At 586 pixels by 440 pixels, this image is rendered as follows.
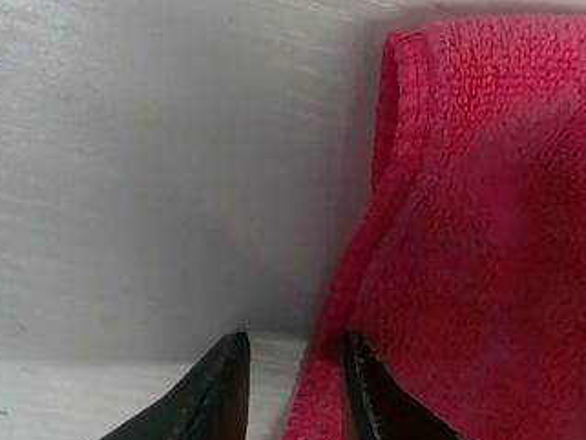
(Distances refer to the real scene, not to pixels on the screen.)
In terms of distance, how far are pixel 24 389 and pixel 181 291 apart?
41 mm

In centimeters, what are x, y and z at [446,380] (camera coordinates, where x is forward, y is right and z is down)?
(15.1, 3.3, 3.5)

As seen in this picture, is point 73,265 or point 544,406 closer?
point 73,265

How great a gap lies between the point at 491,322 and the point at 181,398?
0.069 metres

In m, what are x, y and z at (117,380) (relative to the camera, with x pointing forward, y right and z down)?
(0.151, -0.036, 0.034)

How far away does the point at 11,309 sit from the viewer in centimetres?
13.7

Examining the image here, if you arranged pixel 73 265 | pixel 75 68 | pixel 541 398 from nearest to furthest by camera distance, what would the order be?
pixel 75 68, pixel 73 265, pixel 541 398

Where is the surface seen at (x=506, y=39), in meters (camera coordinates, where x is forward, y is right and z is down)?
(0.113, 0.034, -0.029)

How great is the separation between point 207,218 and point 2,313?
44mm

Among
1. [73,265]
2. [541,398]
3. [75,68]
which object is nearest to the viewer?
[75,68]

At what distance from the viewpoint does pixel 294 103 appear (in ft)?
0.396

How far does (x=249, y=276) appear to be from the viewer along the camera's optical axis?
140 millimetres

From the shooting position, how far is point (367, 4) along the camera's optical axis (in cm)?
11.3

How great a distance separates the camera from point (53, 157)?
0.397 feet

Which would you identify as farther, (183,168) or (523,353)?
(523,353)

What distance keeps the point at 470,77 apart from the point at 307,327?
0.063m

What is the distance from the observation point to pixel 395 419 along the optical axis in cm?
9.5

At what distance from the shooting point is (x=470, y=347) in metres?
0.147

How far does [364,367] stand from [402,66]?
5.0cm

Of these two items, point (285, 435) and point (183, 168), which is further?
point (285, 435)

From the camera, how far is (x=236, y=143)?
124mm

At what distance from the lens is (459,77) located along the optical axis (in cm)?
11.3

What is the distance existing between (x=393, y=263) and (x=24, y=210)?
67 millimetres
